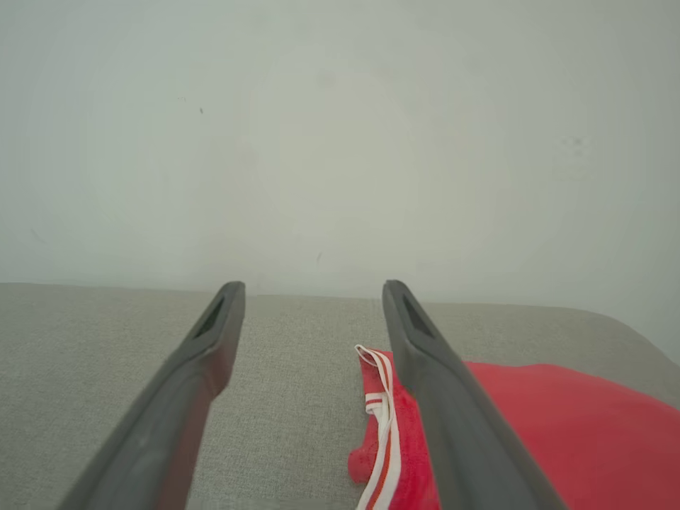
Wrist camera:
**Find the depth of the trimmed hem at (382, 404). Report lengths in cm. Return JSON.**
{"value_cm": 25}

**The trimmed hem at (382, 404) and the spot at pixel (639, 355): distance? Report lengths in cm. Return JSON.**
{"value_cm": 34}

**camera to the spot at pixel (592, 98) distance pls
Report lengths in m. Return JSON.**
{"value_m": 0.48}

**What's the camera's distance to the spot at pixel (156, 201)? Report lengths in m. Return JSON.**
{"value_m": 0.59}

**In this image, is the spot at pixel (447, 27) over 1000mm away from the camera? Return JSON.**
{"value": false}

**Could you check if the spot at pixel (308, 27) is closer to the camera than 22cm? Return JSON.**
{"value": false}

